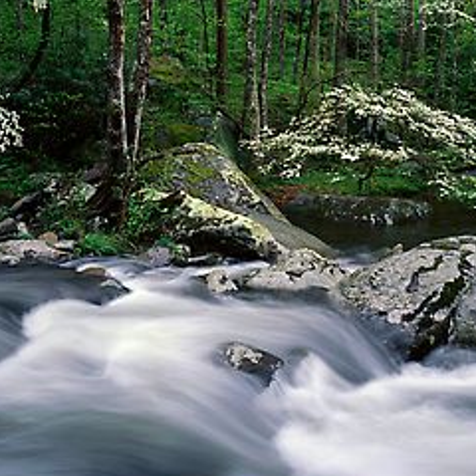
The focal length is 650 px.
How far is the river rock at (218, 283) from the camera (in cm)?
538.7
